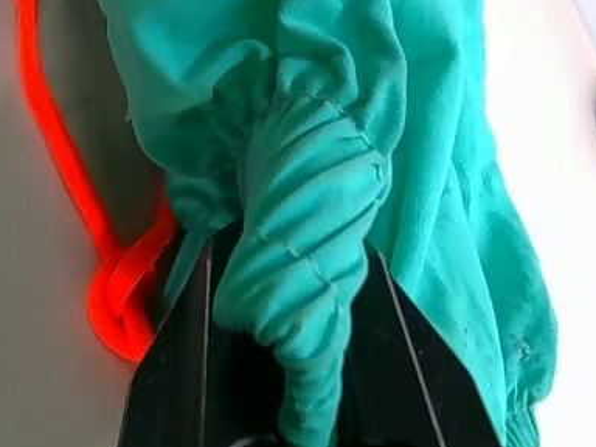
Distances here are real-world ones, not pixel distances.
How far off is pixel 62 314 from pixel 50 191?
2.5cm

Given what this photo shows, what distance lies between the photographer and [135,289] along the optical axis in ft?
0.37

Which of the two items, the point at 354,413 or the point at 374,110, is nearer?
the point at 354,413

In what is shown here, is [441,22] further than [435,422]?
Yes

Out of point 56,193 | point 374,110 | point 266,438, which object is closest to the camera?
point 266,438

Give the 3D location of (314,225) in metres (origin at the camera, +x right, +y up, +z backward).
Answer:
(0.002, 0.000, -0.066)

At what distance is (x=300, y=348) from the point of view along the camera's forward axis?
0.06m

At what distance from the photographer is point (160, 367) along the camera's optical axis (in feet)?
0.20

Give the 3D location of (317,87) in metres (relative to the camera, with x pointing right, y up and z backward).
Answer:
(0.003, 0.019, -0.083)

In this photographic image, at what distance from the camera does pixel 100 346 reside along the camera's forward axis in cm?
11.3

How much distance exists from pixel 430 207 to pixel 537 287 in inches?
3.28

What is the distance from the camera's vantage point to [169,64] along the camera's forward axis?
94mm

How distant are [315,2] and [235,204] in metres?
0.03

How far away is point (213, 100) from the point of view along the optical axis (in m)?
0.09

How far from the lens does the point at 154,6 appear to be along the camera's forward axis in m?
0.10

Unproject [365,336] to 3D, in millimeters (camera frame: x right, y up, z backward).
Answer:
(7, -12, -66)

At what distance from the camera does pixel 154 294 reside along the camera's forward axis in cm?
11.3

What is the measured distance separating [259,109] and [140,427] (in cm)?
4.6

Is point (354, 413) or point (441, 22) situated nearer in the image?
point (354, 413)

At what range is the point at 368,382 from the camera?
0.206 feet

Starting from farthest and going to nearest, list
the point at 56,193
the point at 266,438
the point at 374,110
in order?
the point at 56,193 > the point at 374,110 > the point at 266,438

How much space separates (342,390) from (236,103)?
4.5 centimetres

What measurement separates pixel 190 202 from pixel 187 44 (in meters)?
0.03
